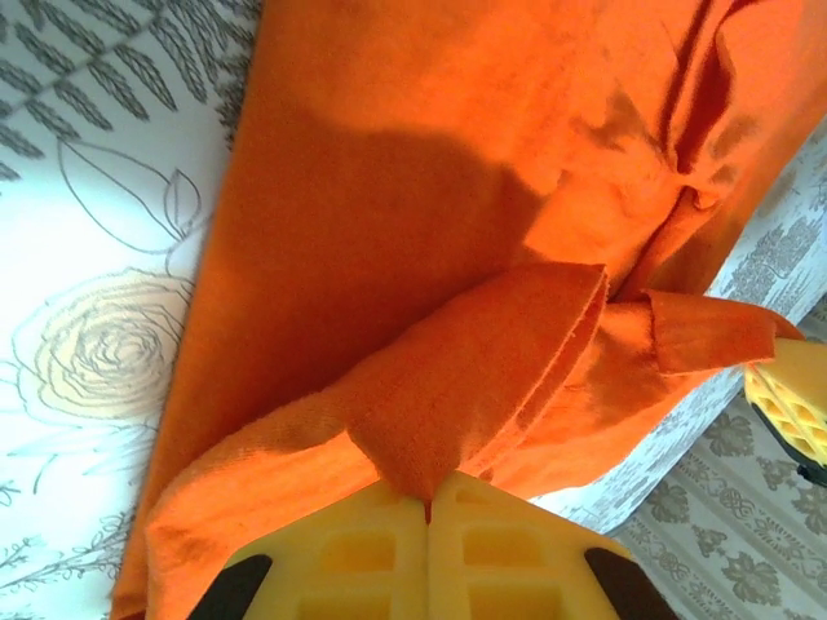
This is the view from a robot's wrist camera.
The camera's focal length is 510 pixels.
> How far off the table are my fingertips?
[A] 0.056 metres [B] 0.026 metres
[A]
